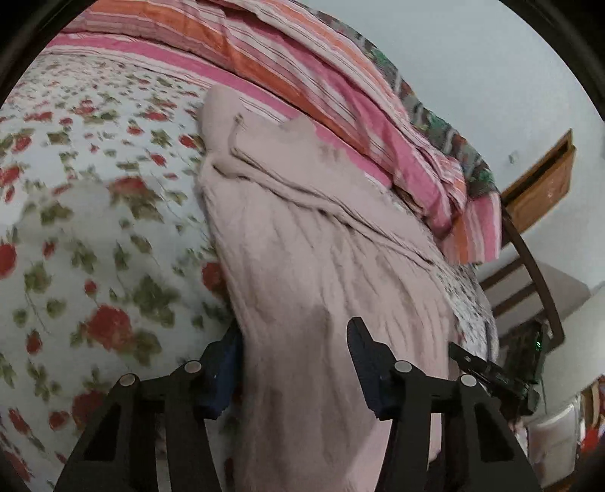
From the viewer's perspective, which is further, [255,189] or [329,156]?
[329,156]

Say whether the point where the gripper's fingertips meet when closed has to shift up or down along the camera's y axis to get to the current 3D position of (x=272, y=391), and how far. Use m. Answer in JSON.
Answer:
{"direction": "down", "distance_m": 0.023}

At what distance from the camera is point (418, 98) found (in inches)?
20.99

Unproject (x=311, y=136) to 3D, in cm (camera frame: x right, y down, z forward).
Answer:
(2.0, -20.1, 32.9)

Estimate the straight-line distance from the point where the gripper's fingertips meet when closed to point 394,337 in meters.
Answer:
0.09

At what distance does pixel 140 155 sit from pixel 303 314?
14.8 centimetres

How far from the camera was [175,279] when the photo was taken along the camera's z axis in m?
0.10

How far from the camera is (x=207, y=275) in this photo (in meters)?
0.11

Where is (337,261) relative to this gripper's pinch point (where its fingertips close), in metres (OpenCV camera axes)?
(0.029, -0.036, 0.042)

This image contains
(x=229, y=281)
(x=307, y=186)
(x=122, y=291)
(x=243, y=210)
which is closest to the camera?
(x=122, y=291)

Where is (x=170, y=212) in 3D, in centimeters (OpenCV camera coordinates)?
(-7.1, -2.8, 11.2)

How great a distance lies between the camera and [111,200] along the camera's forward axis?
3.47 inches

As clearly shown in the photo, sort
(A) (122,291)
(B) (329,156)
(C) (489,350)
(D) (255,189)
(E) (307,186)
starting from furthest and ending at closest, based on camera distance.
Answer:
1. (C) (489,350)
2. (B) (329,156)
3. (E) (307,186)
4. (D) (255,189)
5. (A) (122,291)

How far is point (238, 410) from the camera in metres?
0.09

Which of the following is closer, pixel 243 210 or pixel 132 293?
pixel 132 293

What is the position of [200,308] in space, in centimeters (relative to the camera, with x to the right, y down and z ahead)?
(-4.5, 2.1, 9.8)

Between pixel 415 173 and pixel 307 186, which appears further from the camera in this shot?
pixel 415 173

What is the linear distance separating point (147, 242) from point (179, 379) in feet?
0.21

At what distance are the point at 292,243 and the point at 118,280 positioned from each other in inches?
4.21

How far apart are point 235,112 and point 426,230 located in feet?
2.15

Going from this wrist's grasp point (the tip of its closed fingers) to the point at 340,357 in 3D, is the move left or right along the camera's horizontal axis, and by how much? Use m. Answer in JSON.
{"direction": "right", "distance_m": 0.023}

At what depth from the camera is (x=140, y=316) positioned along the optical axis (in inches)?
3.13

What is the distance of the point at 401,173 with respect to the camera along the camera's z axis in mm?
498

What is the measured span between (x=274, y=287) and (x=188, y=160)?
11.6 cm

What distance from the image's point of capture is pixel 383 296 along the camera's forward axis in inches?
7.30

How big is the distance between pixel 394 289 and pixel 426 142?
51.1 cm

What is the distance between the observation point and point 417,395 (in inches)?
2.37
